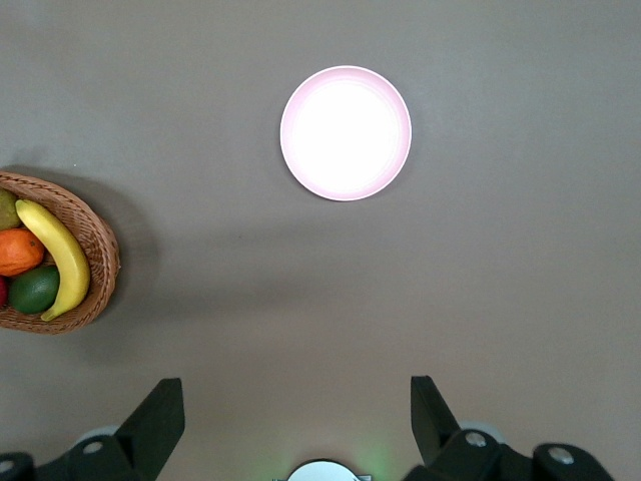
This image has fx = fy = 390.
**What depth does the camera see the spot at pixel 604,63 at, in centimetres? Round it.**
57 centimetres from the camera.

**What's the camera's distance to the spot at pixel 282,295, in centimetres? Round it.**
66 centimetres from the camera.

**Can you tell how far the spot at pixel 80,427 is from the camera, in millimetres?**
That's 715 millimetres.

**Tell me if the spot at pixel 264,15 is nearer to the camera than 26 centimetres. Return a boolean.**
False

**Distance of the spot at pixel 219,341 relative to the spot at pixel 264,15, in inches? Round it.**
The distance is about 21 inches.

